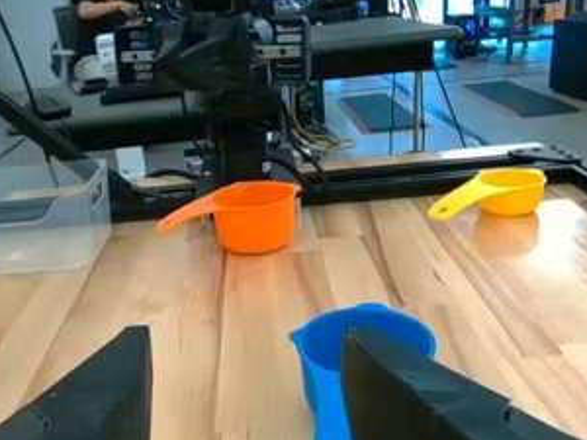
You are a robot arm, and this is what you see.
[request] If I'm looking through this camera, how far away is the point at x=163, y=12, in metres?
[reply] About 0.58 m
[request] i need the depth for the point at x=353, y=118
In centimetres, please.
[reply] About 444 cm
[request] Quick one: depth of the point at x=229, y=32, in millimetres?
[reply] About 537 mm
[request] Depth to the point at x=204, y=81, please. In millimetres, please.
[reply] About 527 mm
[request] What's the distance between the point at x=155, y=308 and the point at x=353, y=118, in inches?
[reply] About 158 in
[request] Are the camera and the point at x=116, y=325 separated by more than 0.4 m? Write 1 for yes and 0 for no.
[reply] 1
